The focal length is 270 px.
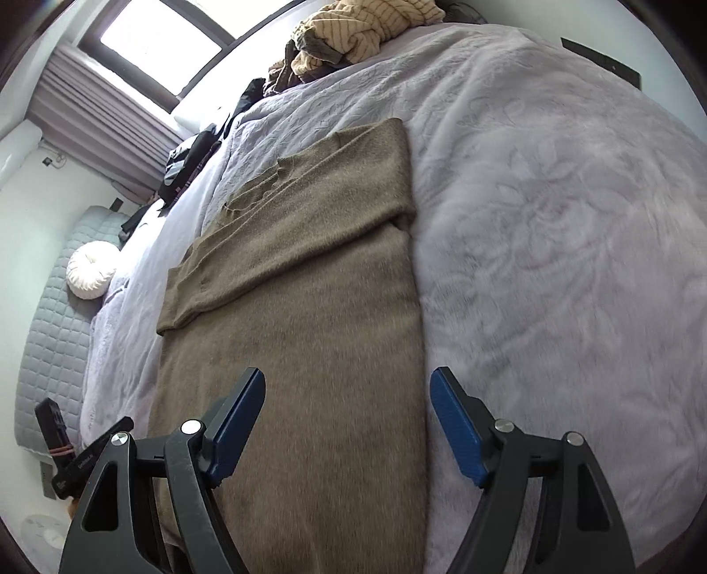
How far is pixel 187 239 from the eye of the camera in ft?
1.70

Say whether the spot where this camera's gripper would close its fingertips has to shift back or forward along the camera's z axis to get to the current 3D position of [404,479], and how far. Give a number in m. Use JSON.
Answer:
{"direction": "back", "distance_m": 0.020}

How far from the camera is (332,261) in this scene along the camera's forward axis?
0.22 metres

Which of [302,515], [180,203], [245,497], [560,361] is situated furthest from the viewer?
[180,203]

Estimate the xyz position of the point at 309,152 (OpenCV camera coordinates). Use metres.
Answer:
(-0.052, -0.202, 0.329)

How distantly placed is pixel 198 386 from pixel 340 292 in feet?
0.69

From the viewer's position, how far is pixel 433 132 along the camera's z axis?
218 millimetres

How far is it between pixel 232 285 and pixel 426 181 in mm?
222

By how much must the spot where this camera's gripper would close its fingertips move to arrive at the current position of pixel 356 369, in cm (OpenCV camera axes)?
(0.5, 0.5, 3.3)

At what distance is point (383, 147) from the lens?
0.807ft

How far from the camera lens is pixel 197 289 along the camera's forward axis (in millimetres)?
352

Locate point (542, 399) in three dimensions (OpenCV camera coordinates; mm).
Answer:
(84, 42, 90)

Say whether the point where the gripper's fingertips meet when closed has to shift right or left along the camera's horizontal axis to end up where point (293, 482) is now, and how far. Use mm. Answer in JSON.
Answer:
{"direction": "left", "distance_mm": 35}

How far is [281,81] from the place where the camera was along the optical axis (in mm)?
605

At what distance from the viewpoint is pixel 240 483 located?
0.552ft

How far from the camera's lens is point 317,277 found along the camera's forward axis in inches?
8.71

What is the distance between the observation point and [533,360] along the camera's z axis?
101mm

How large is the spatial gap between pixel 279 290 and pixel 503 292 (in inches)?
7.32

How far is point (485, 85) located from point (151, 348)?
0.62 metres

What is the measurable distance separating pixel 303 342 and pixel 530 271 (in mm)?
159

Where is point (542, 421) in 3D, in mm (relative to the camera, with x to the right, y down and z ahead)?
(82, 51, 85)

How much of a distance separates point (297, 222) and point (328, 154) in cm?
11.1

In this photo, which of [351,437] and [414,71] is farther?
[414,71]

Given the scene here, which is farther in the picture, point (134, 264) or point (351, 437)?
point (134, 264)

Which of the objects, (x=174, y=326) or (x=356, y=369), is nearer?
(x=356, y=369)

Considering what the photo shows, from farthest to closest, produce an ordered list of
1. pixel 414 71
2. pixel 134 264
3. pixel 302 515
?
pixel 134 264, pixel 414 71, pixel 302 515

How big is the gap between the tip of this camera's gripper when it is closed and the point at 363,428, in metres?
0.04
